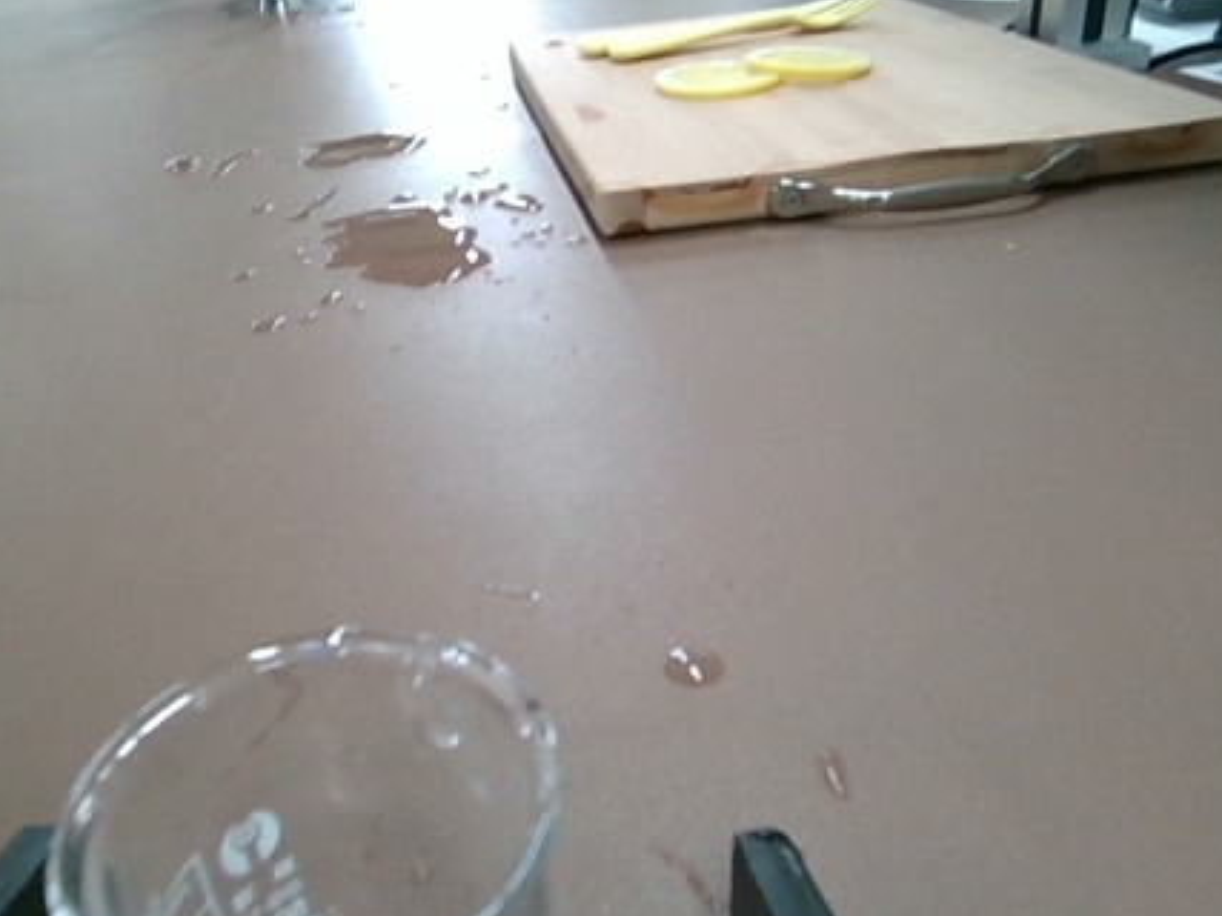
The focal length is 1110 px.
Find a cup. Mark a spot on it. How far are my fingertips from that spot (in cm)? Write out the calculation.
Where the fingertips would meet: at (415, 855), depth ≈ 16.4 cm
Cup: at (316, 877), depth ≈ 16.0 cm
Forward = object depth - fingertip depth = 16.0 - 16.4 = -0.4 cm
Right of the fingertips ≈ -1.4 cm
Down from the fingertips ≈ 0.2 cm
Distance = sqrt(forward^2 + right^2 + down^2) = sqrt((-0.4)^2 + (-1.4)^2 + 0.2^2) = 1.5 cm
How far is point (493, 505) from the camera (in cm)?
25.6
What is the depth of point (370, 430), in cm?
29.4
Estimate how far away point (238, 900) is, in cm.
15.3
